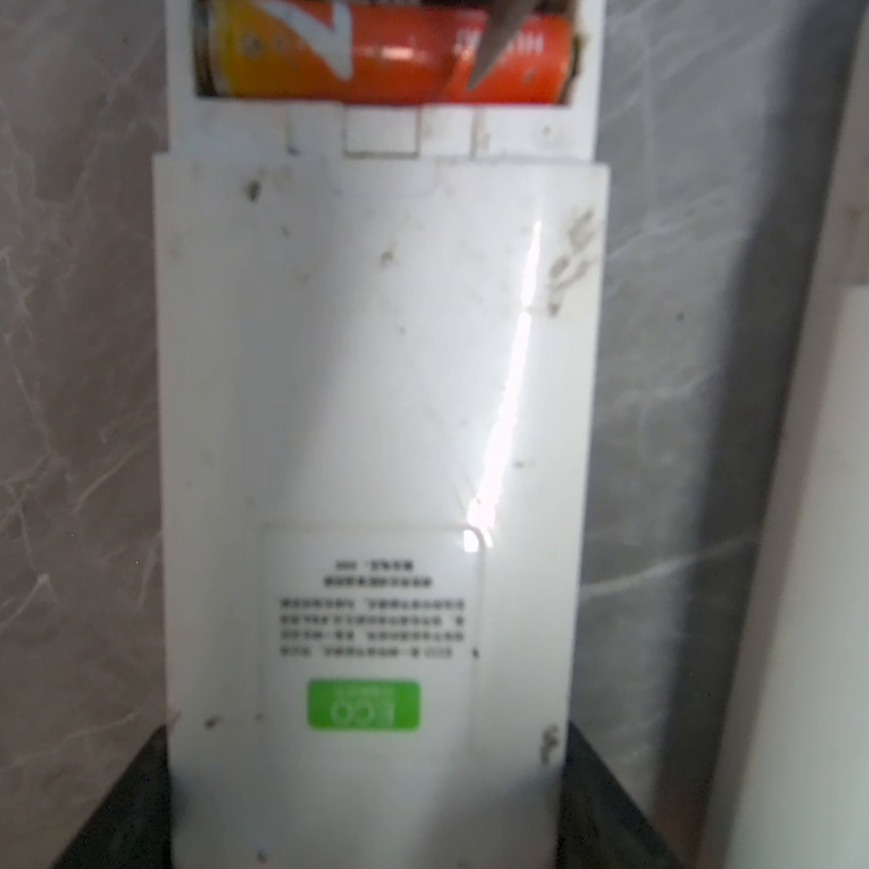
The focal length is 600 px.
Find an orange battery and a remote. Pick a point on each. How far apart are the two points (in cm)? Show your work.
Orange battery: pixel (383, 61), depth ≈ 7.0 cm
Remote: pixel (374, 399), depth ≈ 7.5 cm
Offset across the image ≈ 3.7 cm
Depth offset = 7.5 − 7.0 = 0.5 cm
Straight-line distance = √(offset across the image² + depth offset²) = √(3.7² + 0.5²) = 3.7 cm
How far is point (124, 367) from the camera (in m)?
0.122
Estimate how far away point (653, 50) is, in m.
0.079
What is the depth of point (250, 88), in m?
0.072
